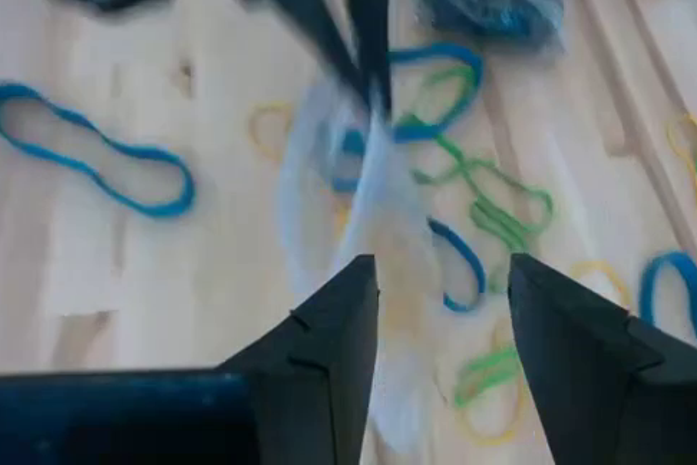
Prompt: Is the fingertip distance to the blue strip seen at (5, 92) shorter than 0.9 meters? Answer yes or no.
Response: yes

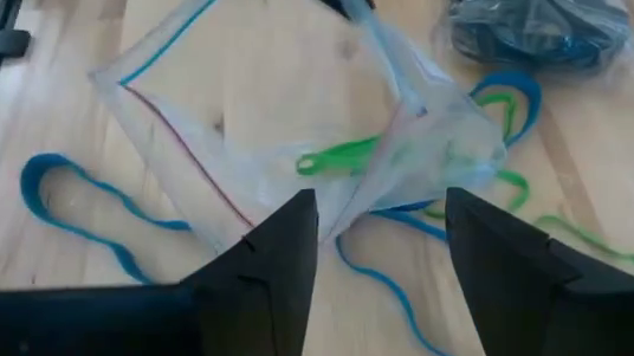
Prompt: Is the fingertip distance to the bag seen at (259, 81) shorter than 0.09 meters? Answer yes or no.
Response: no

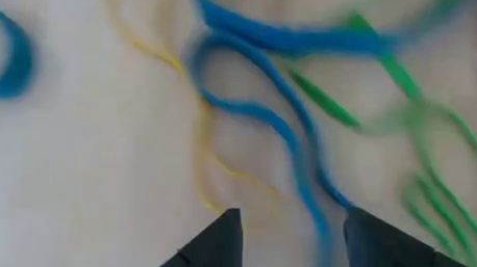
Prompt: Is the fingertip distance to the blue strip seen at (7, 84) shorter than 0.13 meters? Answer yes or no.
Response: no

